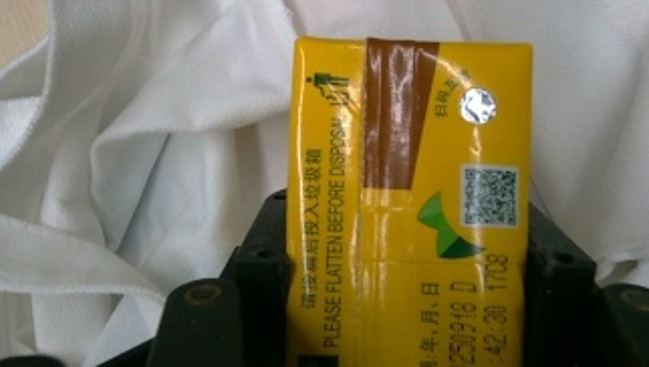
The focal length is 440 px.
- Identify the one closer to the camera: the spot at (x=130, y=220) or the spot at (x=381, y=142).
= spot at (x=381, y=142)
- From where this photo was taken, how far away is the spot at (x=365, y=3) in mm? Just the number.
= 157
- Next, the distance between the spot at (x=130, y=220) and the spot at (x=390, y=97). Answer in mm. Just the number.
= 134
